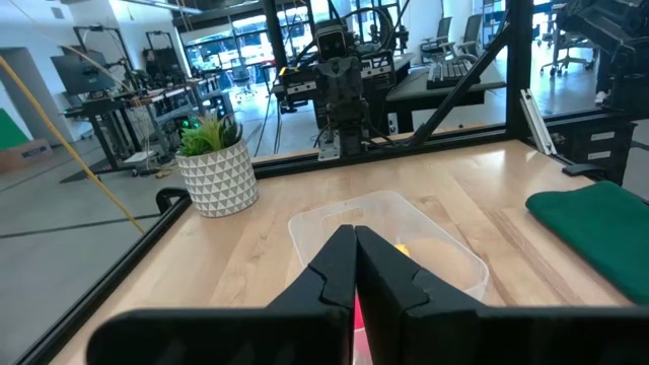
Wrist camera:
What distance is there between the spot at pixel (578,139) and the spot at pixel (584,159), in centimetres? 4.9 centimetres.
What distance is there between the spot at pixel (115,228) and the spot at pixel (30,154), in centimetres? 324.0 centimetres.
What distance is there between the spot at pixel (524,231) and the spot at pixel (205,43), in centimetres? 475.0 centimetres.
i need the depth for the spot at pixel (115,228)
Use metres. 2.526 metres.
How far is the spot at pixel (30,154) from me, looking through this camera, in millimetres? 4497 millimetres.
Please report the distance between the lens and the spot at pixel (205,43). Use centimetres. 432.1 centimetres.
